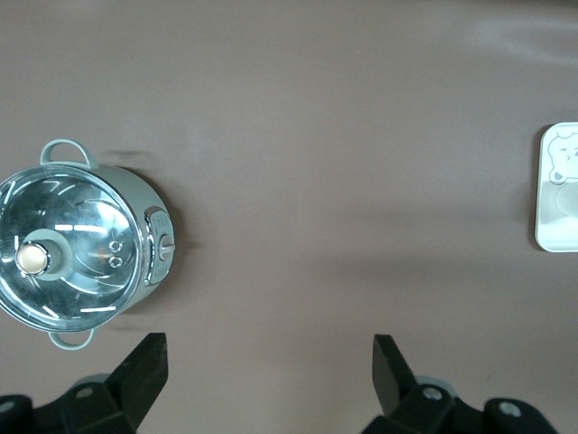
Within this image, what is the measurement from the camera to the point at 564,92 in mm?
587

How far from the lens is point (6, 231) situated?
0.492 metres

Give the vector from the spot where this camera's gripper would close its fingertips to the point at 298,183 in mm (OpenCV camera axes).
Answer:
(22, -128, 443)

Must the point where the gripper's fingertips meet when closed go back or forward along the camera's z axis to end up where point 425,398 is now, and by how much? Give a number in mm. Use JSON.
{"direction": "back", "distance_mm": 62}

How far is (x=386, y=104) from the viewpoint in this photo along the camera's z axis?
592mm

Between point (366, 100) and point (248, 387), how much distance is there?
555 millimetres

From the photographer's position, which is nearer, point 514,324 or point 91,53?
point 91,53

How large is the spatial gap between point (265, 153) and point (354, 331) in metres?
0.356

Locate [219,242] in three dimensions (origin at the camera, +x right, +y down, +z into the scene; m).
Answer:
(-0.129, 0.039, 0.620)

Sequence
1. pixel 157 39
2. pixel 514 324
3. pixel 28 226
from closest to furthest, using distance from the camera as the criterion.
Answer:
pixel 28 226, pixel 157 39, pixel 514 324

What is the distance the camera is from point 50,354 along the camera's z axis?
645 mm

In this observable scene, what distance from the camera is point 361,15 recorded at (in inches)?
22.73

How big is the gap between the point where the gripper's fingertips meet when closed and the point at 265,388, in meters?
0.545

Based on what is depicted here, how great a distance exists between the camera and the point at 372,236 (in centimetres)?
61.5

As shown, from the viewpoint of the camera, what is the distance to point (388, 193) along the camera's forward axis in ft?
1.992

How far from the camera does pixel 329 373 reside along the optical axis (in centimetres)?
64.3

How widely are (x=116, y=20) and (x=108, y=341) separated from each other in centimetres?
56.3

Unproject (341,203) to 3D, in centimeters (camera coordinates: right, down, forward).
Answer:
(8.7, -3.0, 61.0)

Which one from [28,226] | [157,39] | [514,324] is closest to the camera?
[28,226]

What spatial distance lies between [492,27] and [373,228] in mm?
387

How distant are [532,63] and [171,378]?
0.842 metres

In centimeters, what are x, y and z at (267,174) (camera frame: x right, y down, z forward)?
(-4.2, -8.1, 60.6)

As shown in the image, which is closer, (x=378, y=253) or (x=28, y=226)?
(x=28, y=226)

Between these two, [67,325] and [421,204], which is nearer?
[67,325]

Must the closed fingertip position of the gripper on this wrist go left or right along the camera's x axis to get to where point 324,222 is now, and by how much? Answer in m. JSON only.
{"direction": "right", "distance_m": 0.068}

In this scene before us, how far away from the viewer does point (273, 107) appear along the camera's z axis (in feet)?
1.950

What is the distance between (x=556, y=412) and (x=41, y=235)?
904 mm
